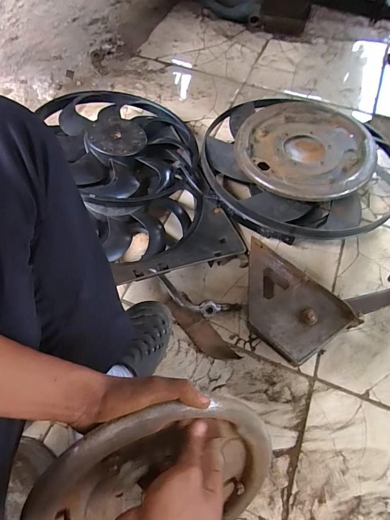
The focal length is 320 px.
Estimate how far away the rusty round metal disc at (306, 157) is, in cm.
71.7
